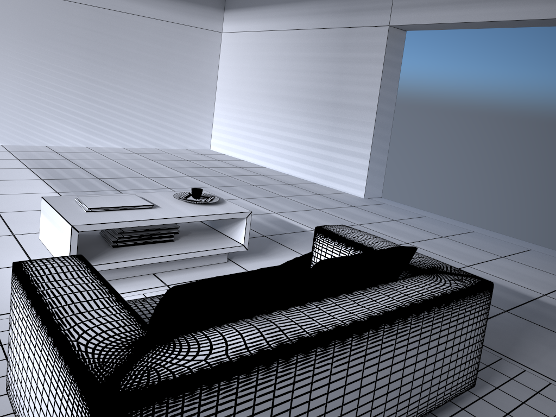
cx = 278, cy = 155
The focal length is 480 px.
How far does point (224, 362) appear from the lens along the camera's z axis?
118cm

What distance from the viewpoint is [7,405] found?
67.2 inches

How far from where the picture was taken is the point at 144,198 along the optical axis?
10.9 ft

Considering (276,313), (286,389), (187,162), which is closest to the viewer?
(286,389)

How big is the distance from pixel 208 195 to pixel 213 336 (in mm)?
2300

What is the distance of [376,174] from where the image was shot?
6.34 meters

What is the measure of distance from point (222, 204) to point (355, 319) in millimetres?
2036

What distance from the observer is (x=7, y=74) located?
6883mm

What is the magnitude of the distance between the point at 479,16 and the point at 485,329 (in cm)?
399

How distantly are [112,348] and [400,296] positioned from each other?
101 centimetres

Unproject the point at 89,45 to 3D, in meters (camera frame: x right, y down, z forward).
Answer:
(-2.96, -1.72, 7.52)

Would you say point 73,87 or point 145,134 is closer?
point 73,87

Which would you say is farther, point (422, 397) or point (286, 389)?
point (422, 397)

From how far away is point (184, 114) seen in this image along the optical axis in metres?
8.76

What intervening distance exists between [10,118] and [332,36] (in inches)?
190

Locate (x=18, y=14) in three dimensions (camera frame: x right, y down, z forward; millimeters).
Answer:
(-3714, -2006, 6841)

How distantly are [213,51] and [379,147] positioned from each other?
408cm

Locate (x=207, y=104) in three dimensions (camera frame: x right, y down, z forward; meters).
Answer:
(-1.33, -0.96, 9.03)

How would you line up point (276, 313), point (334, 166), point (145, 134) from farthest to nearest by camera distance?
1. point (145, 134)
2. point (334, 166)
3. point (276, 313)

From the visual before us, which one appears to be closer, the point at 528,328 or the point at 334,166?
the point at 528,328

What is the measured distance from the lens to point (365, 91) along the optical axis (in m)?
6.27

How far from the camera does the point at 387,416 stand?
1643 millimetres

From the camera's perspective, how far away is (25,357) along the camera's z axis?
1.45m
